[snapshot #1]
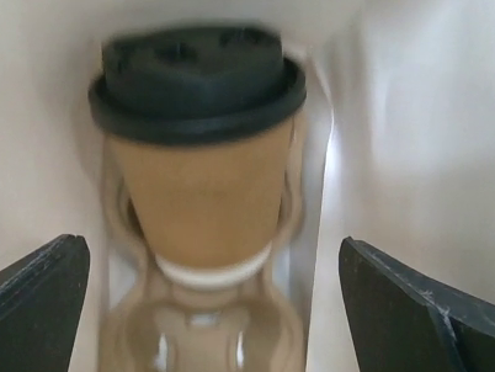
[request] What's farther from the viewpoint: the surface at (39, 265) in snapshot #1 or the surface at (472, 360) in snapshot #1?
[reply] the surface at (39, 265) in snapshot #1
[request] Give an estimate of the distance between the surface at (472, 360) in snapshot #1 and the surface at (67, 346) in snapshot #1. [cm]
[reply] about 9.9 cm
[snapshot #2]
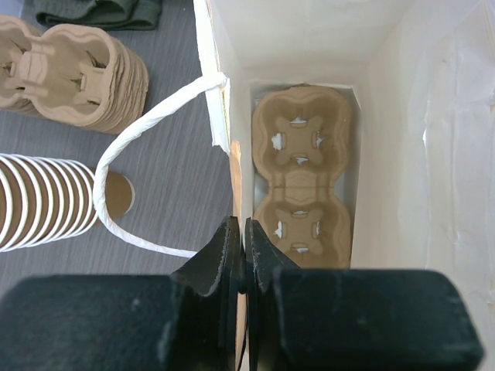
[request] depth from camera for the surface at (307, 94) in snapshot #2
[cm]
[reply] about 28.6 cm
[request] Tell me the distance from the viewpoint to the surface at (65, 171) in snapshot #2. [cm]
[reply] about 30.3 cm
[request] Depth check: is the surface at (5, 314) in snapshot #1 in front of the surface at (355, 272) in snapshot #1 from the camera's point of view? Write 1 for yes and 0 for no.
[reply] 1
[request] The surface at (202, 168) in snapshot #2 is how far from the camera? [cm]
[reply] about 40.3 cm
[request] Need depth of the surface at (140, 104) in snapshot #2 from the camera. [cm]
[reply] about 37.1 cm
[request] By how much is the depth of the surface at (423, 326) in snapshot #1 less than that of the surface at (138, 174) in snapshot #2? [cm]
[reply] 33.2 cm
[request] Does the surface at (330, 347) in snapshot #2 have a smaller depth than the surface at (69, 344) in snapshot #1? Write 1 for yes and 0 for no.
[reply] 1
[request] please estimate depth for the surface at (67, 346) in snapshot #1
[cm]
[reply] about 12.7 cm
